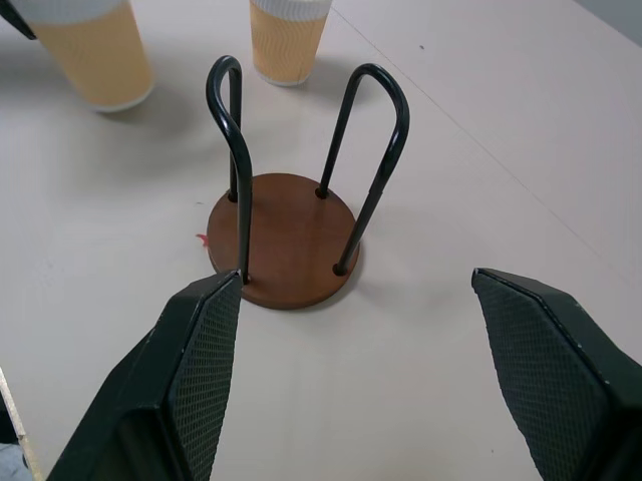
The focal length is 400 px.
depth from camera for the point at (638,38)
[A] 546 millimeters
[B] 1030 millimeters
A
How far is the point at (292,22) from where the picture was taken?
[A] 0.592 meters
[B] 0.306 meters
B
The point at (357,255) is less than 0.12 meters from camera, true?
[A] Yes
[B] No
B
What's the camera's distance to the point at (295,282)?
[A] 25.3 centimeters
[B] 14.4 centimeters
A
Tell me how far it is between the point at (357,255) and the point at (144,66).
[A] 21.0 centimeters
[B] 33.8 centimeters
A
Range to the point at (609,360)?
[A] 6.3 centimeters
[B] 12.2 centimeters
A
